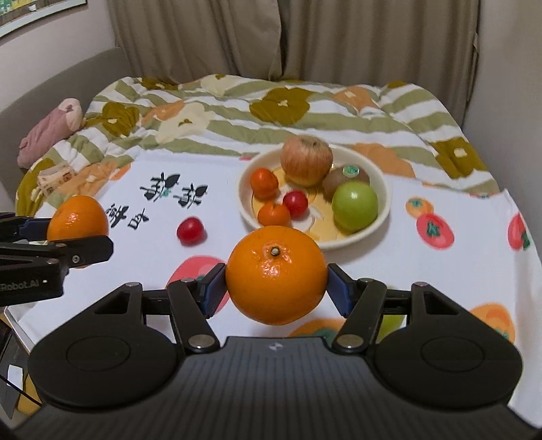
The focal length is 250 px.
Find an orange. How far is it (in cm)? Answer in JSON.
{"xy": [276, 284], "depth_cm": 11.1}
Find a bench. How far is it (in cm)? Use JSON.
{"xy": [457, 267], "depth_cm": 24.2}
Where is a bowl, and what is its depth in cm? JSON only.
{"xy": [381, 217], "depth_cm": 26.5}
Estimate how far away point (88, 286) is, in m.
0.251
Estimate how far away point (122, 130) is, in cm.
93.6
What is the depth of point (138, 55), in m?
1.283
